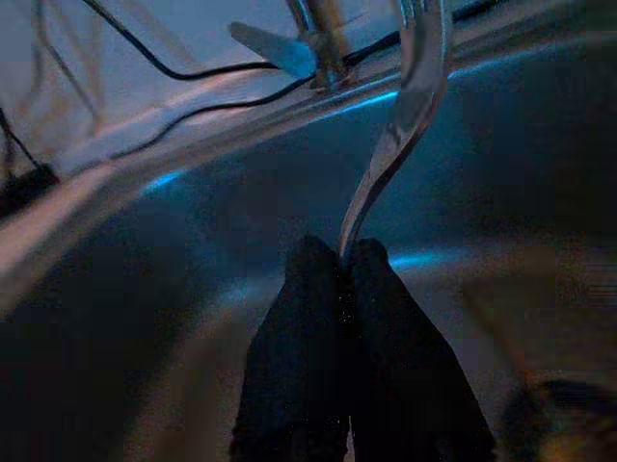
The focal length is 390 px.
<question>Which is the more faraway one, the spot at pixel (31, 41) or the spot at pixel (348, 98)?</question>
<answer>the spot at pixel (31, 41)</answer>
<question>the spot at pixel (383, 28) further than 0.5 m from cam</question>
<answer>no</answer>
<question>Tell me the distance from the viewpoint to the spot at pixel (166, 231).</question>
<answer>0.375 m</answer>
<question>Give an estimate of the distance between the spot at pixel (383, 28) and the spot at pixel (358, 40).</question>
<answer>0.024 m</answer>
<question>How much is the distance from the spot at pixel (167, 293) to the spot at pixel (31, 41)?</question>
<answer>0.298 m</answer>
